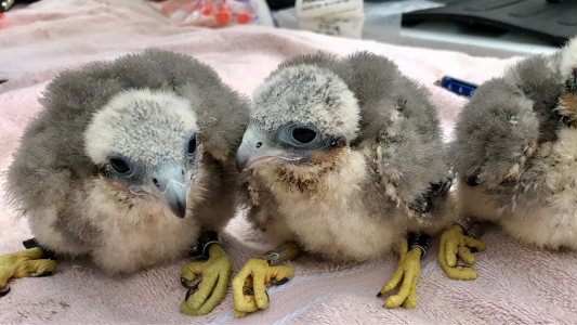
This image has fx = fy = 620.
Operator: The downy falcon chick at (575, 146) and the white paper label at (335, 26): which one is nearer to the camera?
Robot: downy falcon chick
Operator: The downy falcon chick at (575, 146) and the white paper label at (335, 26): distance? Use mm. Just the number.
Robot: 478
